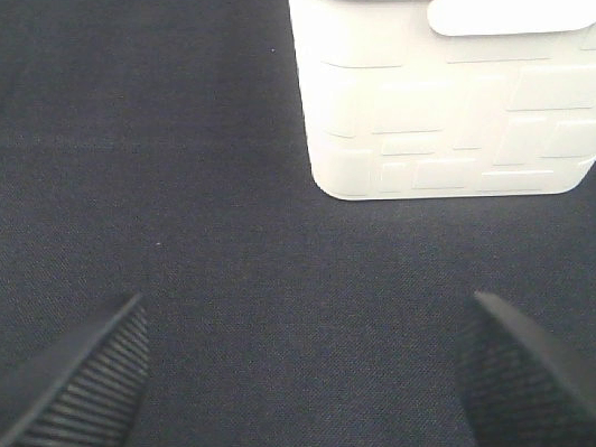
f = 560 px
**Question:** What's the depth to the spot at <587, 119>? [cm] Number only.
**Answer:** 37.6

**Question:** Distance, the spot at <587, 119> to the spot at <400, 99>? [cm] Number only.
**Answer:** 13.1

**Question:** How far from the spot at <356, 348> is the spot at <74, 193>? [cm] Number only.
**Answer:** 25.4

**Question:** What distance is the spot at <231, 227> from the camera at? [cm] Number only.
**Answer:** 43.0

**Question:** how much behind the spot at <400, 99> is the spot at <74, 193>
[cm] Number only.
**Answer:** 9.3

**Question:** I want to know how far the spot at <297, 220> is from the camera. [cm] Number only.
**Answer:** 43.4

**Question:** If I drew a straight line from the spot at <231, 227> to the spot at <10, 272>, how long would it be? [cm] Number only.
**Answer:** 15.9

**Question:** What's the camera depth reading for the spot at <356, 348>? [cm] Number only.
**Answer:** 37.4

